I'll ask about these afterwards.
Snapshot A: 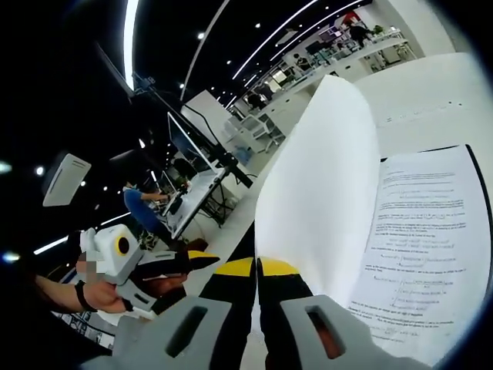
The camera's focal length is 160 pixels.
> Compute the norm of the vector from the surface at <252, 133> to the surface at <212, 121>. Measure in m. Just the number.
1.64
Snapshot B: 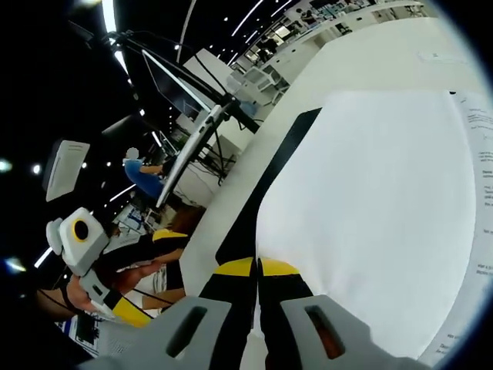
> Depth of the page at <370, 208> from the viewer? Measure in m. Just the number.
0.11
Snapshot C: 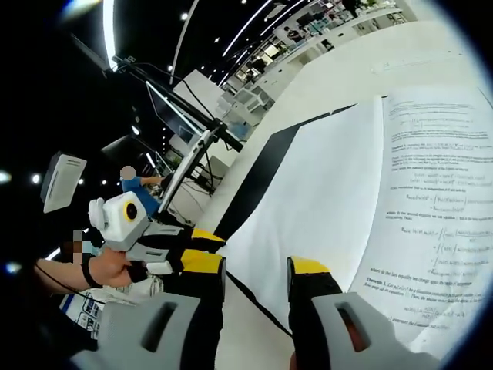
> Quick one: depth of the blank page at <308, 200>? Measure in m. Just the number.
0.18
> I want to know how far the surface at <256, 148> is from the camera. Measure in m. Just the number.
0.43
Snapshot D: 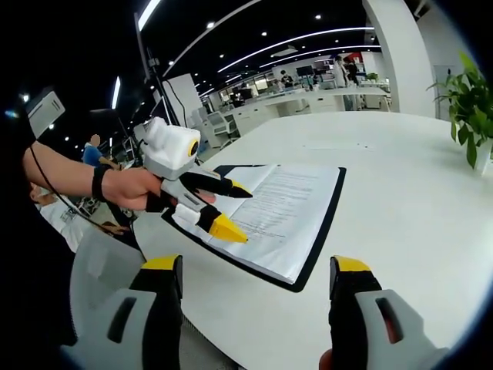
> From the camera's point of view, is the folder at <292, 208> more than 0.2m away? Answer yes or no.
yes
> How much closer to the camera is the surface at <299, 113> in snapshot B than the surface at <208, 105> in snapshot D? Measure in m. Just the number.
4.69
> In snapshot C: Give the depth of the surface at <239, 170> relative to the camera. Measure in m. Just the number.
0.44
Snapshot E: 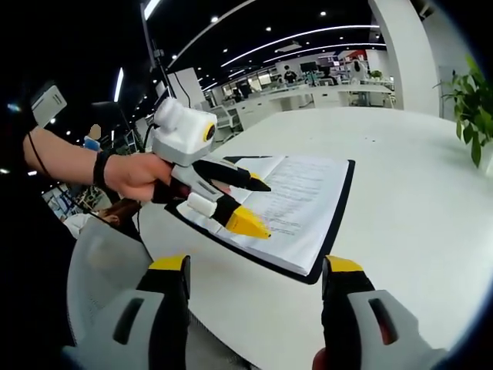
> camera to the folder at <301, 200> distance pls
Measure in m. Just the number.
0.30
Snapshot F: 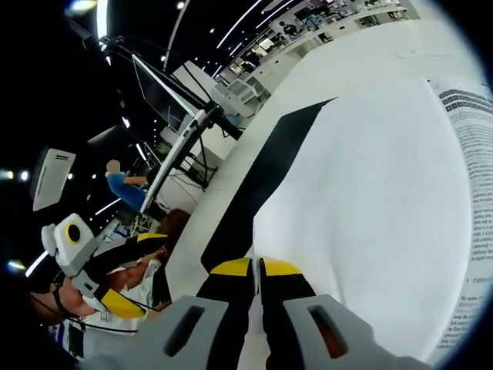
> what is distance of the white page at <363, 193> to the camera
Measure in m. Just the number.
0.11
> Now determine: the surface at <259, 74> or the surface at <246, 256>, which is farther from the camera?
surface at <259, 74>
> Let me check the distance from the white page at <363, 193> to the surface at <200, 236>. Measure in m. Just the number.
0.27
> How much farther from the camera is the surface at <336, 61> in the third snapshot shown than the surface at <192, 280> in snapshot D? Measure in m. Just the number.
0.16
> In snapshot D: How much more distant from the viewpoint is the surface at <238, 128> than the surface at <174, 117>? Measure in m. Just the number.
2.31
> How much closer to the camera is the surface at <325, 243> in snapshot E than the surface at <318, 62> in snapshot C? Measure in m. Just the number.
0.36
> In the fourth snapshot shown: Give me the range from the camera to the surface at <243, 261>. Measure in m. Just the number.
0.24
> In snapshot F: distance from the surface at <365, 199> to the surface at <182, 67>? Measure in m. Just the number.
5.25
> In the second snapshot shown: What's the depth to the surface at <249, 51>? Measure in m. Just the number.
3.74
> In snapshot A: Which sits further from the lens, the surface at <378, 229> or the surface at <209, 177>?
surface at <209, 177>
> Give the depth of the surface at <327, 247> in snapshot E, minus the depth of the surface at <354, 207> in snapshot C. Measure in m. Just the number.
0.08
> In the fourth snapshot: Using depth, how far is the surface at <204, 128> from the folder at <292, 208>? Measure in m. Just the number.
3.82
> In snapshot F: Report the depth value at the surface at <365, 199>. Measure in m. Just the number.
0.10
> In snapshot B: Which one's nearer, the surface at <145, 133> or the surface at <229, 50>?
surface at <145, 133>
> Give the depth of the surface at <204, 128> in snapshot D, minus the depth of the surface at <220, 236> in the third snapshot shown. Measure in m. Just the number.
3.30
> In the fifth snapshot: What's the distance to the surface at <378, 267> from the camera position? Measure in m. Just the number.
0.15
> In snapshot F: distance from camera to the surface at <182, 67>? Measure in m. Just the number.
3.41
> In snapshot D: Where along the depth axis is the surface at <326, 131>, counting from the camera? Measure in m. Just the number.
0.62
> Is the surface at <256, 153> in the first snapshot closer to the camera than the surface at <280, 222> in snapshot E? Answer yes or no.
no
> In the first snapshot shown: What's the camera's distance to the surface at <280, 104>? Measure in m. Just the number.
2.40
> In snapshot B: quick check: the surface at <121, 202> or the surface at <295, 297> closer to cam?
surface at <295, 297>
